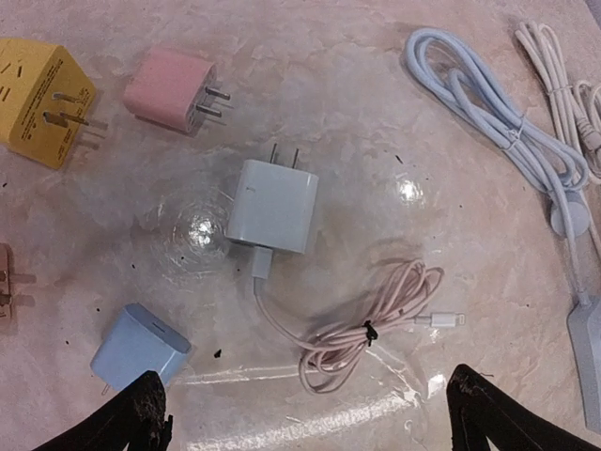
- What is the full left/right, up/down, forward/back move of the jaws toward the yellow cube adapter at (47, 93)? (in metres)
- Left 0.137 m, up 0.093 m and forward 0.088 m.
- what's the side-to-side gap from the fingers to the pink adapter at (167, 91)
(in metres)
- Left 0.074 m.
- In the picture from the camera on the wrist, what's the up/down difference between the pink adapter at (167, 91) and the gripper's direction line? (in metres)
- Up 0.082 m.
